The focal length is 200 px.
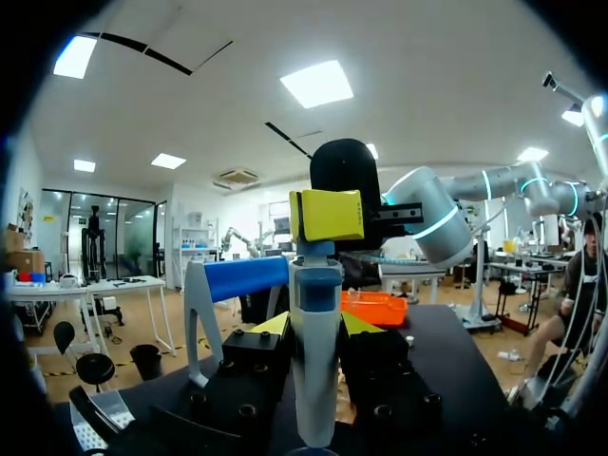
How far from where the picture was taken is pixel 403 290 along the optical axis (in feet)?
11.814

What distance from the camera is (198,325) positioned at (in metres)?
2.146

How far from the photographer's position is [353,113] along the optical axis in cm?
215.1

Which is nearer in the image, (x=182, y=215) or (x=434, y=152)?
(x=434, y=152)

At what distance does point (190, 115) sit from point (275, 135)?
1.286m

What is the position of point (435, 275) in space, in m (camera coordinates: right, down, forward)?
(1.219, 0.383, 1.739)

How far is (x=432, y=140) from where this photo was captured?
2.544 meters

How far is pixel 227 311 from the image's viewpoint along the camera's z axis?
2879mm

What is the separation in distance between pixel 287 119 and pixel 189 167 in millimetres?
2439

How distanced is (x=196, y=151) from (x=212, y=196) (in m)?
2.326

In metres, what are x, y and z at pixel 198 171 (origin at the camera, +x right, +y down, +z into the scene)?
(-2.461, -1.412, 3.612)

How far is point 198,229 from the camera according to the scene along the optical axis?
4.244 meters

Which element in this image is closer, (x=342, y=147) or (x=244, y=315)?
(x=342, y=147)

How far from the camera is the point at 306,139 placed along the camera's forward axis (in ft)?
9.243

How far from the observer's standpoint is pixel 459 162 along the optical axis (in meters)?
3.155

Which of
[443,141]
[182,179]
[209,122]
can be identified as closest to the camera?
[209,122]

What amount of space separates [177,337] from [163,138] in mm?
2762

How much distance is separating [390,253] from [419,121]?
143.81 inches

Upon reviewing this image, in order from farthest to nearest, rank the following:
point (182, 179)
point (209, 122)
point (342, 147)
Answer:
point (182, 179)
point (209, 122)
point (342, 147)

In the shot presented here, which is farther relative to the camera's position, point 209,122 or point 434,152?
point 434,152

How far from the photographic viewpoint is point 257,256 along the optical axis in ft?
10.028

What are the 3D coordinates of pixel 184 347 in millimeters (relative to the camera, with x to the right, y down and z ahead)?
(-1334, 1130, 1541)

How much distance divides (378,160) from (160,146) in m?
3.949
